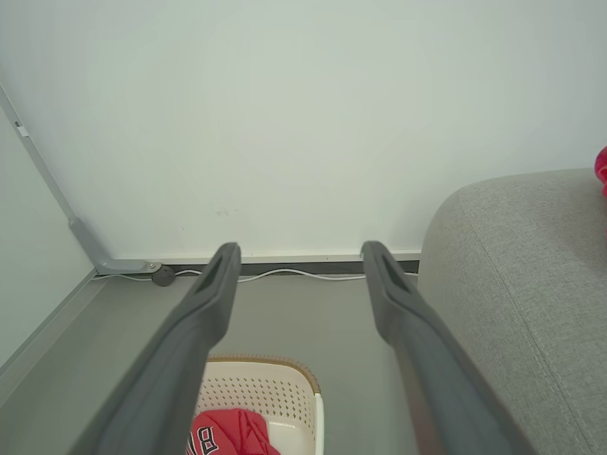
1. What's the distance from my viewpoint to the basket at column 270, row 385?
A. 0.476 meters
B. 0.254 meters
A
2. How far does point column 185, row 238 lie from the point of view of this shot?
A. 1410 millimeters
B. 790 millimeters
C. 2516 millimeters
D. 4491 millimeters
B
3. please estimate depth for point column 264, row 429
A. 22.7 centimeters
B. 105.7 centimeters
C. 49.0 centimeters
C
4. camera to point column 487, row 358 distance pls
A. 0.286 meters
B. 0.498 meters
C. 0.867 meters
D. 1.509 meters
A
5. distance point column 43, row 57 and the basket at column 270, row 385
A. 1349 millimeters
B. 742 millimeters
B
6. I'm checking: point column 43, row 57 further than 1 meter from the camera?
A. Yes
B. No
B
